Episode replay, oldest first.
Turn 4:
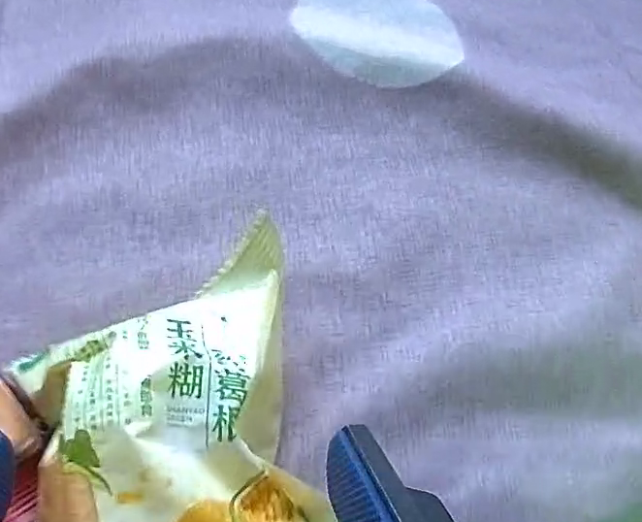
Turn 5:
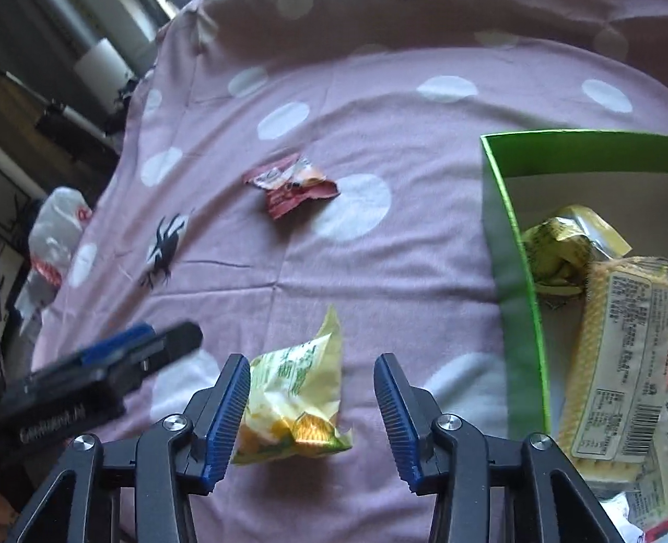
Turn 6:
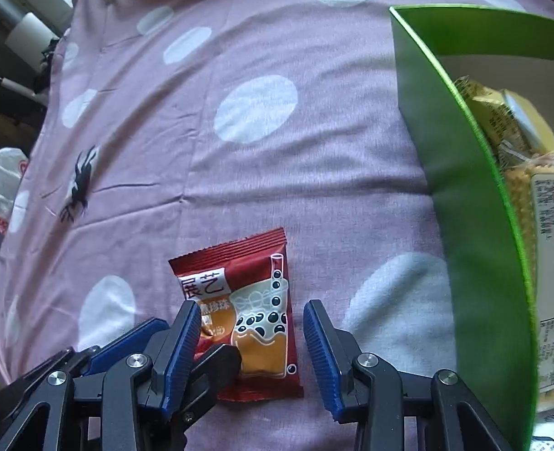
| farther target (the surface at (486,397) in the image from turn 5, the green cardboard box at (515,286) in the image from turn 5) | The surface at (486,397) in the image from turn 5 |
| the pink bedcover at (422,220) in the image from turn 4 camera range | 0.184 m |
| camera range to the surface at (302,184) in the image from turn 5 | 0.270 m |
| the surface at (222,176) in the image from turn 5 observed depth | 0.349 m |
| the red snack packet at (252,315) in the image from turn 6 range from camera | 0.123 m |
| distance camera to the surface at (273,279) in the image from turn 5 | 0.250 m |
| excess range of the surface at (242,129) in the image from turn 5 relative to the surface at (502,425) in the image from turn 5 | 0.246 m |
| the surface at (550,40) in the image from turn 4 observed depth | 0.235 m |
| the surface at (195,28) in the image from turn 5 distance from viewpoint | 0.461 m |
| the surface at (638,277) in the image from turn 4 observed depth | 0.183 m |
